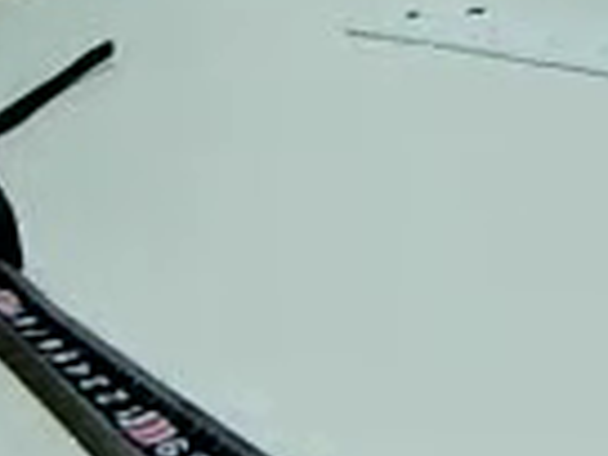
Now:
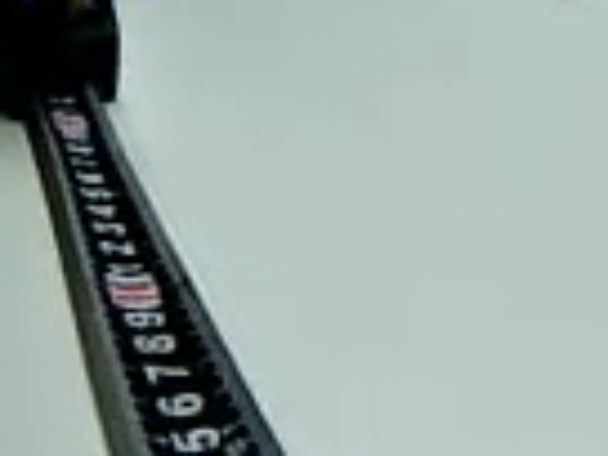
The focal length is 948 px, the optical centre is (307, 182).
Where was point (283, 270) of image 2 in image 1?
[250, 371]
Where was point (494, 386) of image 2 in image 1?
[463, 406]
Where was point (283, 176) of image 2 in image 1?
[207, 291]
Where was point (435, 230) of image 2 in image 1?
[356, 297]
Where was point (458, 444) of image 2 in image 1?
out of view
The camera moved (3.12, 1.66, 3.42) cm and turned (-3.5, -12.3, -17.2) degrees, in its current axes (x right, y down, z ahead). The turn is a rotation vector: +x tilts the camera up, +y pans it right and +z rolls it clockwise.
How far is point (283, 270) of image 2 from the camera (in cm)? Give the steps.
Same point in image 1: (250, 371)
Lens distortion: small
Corrected for the turn = (250, 371) rotated by (3.5, 12.3, 17.2) degrees = (406, 318)
Parallax in x = 406 - 283 = 123 px
Pixels from centre = 406 - 307 = 99 px
Depth = (focal length × move right - pixels from centre × move ahead) / parallax = (948 × 3.12 - 99 × 3.42) / 123 = (2957.76 - 338.58) / 123 = 2619.18 / 123 = 21.3 cm
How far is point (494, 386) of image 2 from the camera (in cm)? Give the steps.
Same point in image 1: (463, 406)
Lens distortion: too large to triangulate
Estimated depth ≈ 17.8 cm
